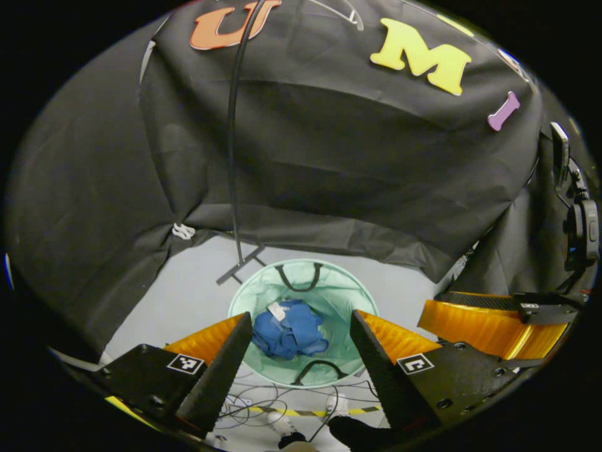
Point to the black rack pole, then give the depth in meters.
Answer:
[231, 156], 0.471 meters

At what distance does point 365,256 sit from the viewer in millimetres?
978

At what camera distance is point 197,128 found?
21.82 inches

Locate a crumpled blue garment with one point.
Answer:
(289, 334)

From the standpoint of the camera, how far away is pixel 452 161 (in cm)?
51.0

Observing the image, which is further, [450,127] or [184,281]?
[184,281]

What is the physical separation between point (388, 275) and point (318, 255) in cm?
38.7

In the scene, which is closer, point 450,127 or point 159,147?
point 450,127

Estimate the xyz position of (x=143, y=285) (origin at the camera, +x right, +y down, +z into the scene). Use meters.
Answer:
(-0.778, 0.326, 0.718)

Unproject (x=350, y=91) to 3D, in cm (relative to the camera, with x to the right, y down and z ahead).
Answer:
(13.6, -42.5, 42.6)

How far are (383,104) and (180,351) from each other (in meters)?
0.669

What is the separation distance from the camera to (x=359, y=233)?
90.2cm

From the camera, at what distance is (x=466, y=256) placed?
2.801ft

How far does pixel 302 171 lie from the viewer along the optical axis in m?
0.669

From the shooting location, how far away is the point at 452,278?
2.991 ft

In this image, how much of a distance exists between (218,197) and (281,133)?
0.429 metres

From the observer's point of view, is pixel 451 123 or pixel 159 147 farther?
pixel 159 147

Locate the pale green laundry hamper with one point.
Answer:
[330,289]

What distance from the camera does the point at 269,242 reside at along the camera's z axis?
3.262 ft

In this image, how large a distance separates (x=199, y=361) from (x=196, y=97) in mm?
738
